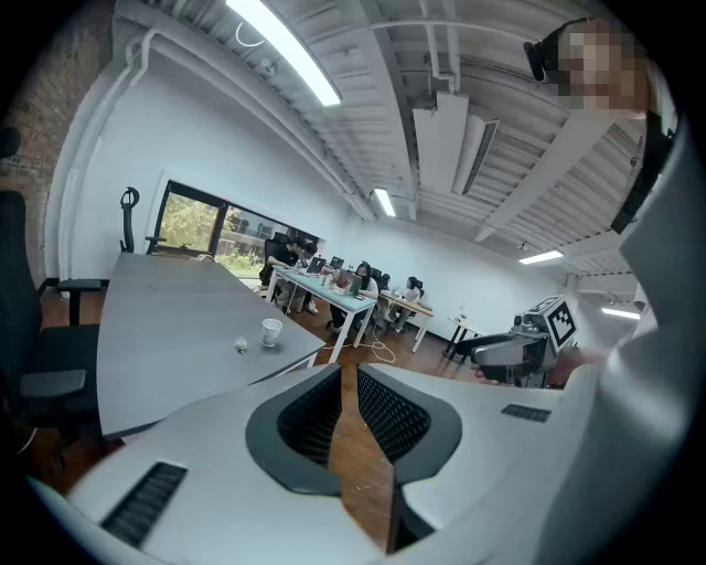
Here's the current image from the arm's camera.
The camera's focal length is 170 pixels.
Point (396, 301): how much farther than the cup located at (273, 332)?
7.5 feet
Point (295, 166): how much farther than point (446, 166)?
3.1 feet
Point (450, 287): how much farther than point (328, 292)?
7.2 feet
